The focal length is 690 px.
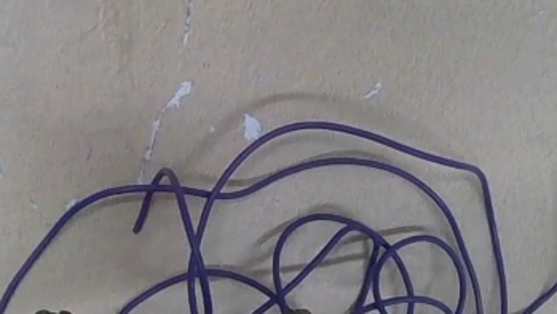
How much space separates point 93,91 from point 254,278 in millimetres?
70

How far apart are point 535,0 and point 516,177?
0.052 meters

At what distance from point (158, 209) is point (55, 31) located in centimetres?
5.5

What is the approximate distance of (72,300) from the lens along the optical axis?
0.604 ft

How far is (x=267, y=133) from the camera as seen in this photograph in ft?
0.598

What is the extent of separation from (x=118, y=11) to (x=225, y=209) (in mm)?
61

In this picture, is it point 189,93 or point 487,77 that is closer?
point 189,93

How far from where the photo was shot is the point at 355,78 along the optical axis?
0.653 ft

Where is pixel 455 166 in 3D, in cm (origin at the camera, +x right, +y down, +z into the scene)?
(4.8, 0.3, 19.6)

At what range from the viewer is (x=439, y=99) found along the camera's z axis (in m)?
0.207

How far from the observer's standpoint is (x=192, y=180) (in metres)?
0.189

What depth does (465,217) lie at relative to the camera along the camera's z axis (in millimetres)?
215

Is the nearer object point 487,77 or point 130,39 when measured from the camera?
point 130,39

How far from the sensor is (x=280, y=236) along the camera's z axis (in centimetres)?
19.9

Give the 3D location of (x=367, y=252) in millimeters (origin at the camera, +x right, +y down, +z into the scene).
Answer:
(26, 29, 207)

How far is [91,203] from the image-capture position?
0.174 m

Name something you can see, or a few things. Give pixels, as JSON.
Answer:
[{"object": "cables", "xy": [324, 131]}]
